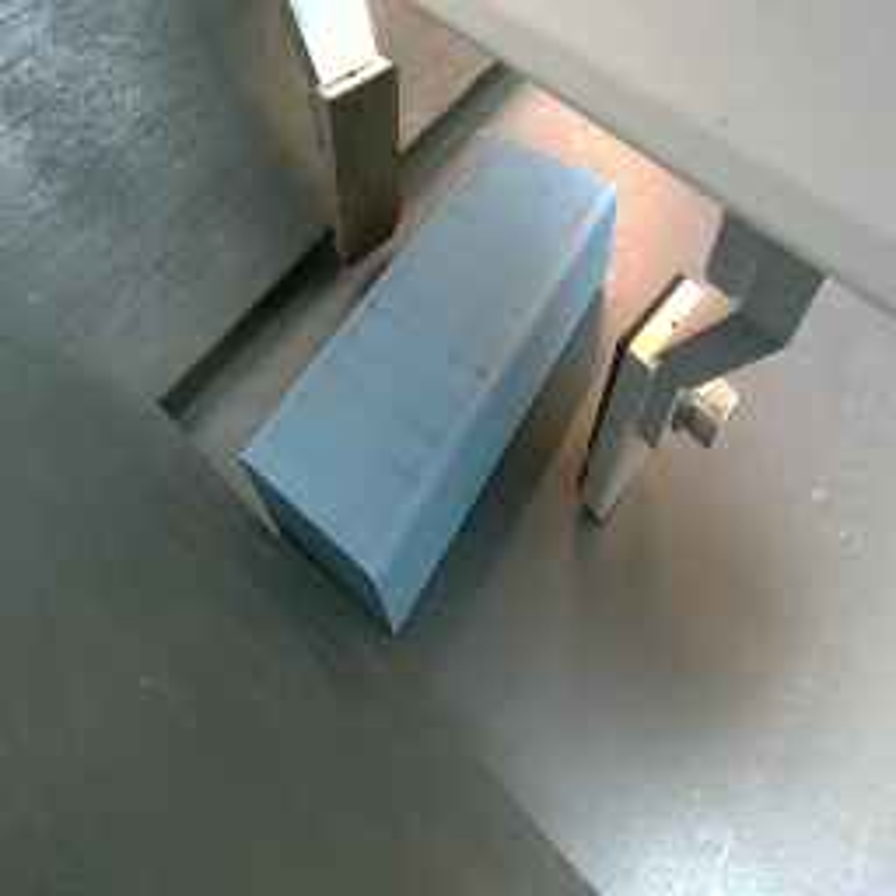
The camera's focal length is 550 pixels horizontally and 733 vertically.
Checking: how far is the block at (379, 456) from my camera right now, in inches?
Close to 4.4 in.
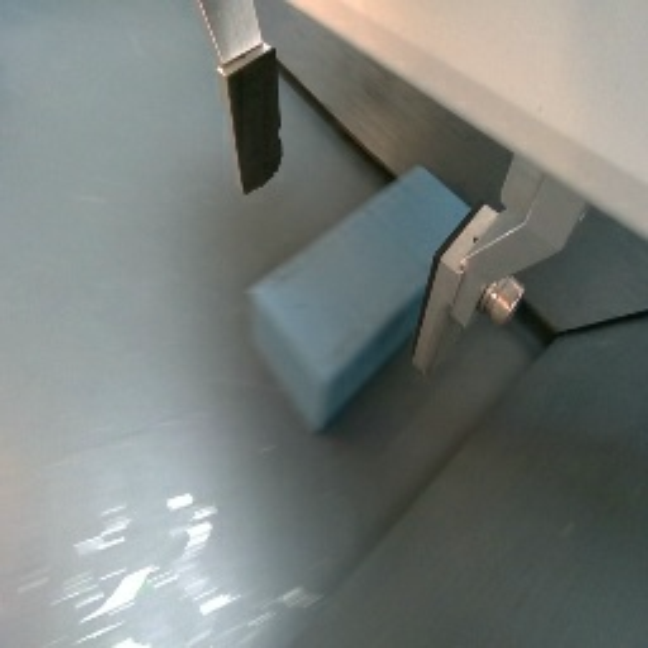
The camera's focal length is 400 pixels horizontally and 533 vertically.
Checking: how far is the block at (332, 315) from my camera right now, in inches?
Close to 5.5 in.
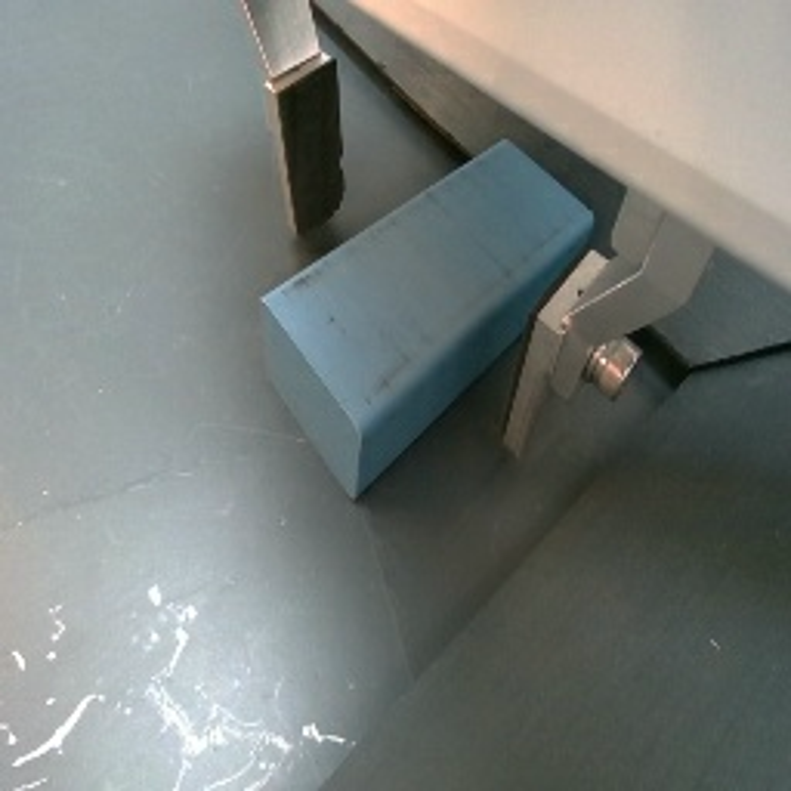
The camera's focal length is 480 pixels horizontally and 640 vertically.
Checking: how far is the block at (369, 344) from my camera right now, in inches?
Close to 4.7 in.
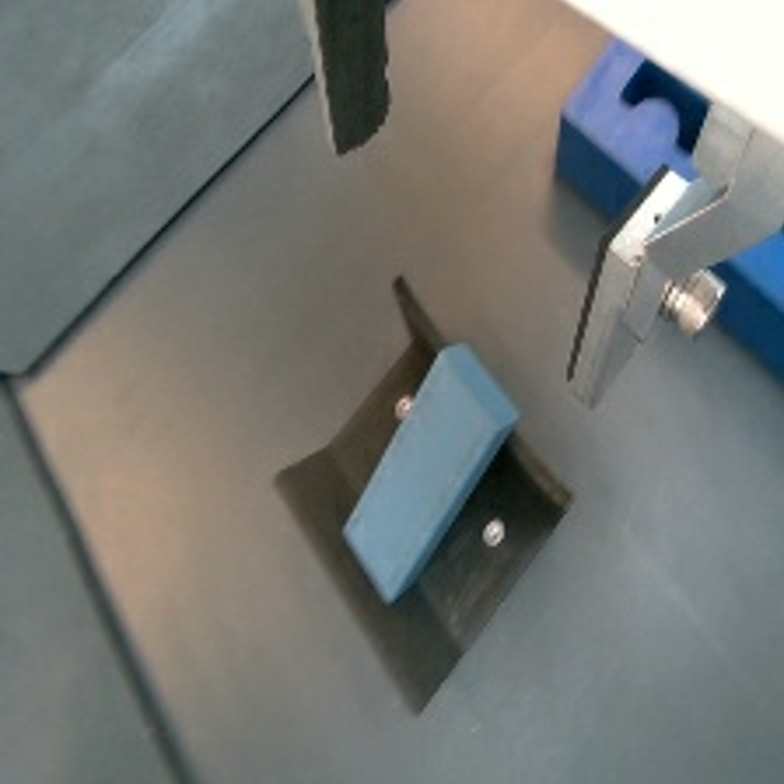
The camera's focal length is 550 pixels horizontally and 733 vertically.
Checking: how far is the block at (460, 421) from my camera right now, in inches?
Close to 10.0 in.
